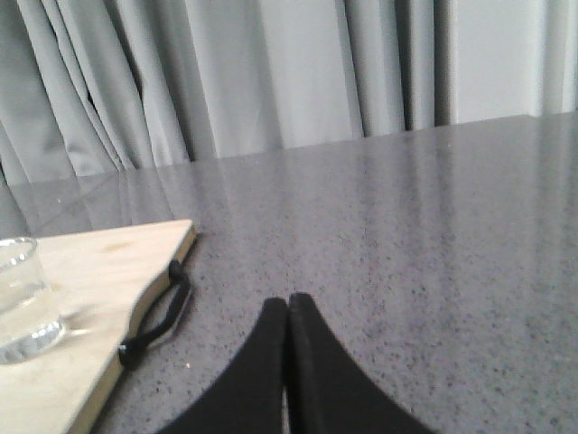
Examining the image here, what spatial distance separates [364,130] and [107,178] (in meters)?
0.427

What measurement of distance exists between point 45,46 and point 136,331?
57.6 centimetres

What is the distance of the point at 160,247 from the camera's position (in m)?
0.381

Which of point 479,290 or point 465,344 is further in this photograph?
point 479,290

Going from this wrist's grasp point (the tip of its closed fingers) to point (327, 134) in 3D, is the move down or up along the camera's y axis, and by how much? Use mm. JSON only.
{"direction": "up", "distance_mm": 152}

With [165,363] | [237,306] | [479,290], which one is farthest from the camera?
[237,306]

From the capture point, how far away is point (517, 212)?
37.9 cm

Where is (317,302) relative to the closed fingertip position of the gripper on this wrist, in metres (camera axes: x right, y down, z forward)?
(0.016, 0.032, 0.180)

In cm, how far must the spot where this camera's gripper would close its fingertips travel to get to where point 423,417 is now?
11.9

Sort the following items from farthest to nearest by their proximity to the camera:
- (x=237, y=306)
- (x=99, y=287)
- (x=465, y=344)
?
(x=99, y=287), (x=237, y=306), (x=465, y=344)

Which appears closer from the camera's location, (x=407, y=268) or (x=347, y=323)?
(x=347, y=323)

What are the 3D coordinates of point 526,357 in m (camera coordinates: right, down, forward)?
(0.118, 0.075, 0.224)

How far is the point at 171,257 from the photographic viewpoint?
359mm

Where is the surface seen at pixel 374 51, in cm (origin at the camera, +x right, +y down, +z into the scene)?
(12.5, -23.9, 68.0)

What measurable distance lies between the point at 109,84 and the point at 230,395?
0.731 metres

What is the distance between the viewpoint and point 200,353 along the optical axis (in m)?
0.265

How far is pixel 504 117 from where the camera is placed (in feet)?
2.328

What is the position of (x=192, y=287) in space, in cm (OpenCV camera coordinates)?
(-7.7, 6.2, 34.4)

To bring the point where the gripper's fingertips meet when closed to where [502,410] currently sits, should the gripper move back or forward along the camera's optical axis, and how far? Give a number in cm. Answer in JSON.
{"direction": "forward", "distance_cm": 8.0}

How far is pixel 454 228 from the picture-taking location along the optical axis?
36.9 centimetres

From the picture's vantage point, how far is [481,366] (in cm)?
22.3

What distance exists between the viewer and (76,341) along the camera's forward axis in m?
0.267

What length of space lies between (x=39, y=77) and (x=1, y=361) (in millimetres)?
620

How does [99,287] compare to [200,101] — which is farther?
[200,101]

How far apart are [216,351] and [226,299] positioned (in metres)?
0.056

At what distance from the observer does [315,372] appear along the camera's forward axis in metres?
0.079

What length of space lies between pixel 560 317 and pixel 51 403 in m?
0.271
